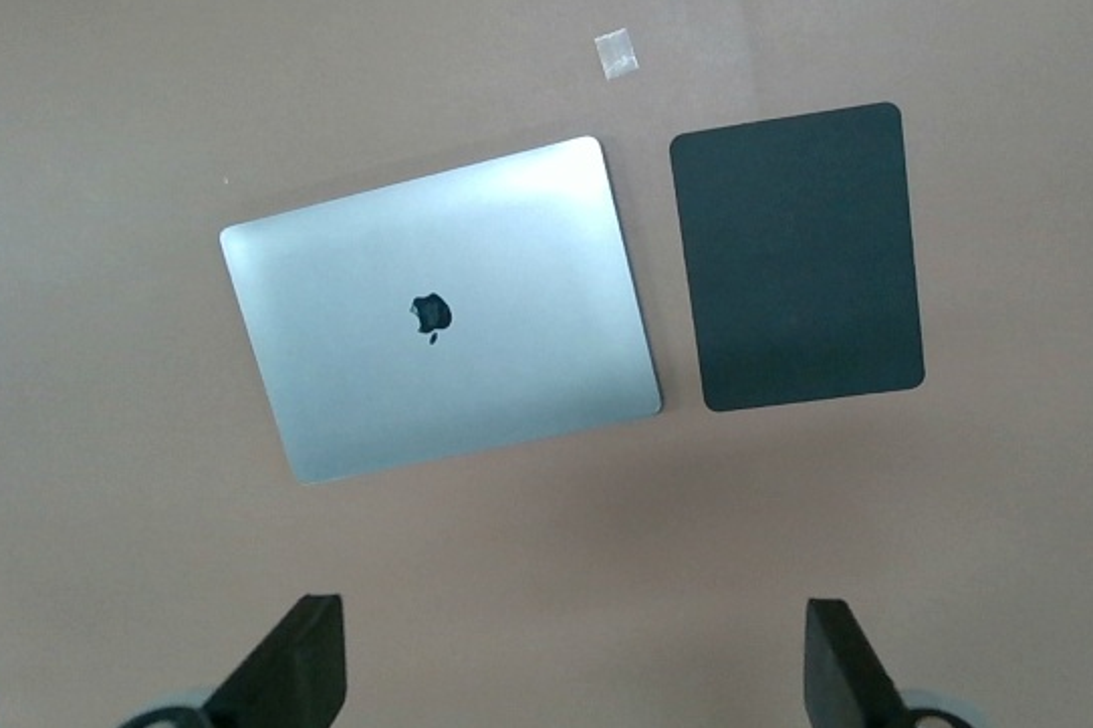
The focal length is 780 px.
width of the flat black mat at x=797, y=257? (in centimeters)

16.0 centimeters

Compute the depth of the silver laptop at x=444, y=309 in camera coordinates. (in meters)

0.582 meters

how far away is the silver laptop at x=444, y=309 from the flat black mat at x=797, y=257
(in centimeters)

26.2 centimeters

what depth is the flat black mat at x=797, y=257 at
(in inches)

22.2 inches

